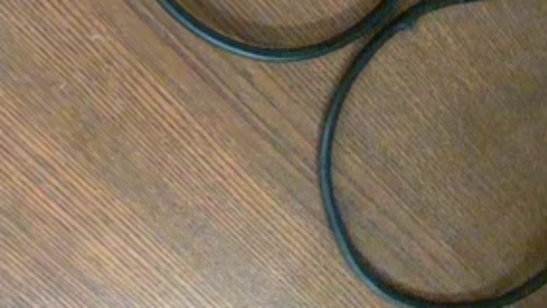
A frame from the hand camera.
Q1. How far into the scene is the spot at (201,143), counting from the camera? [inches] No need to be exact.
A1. Approximately 10 inches

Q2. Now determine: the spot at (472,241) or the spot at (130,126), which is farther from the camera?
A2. The spot at (472,241)

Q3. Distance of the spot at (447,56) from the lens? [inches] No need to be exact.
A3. Approximately 11 inches

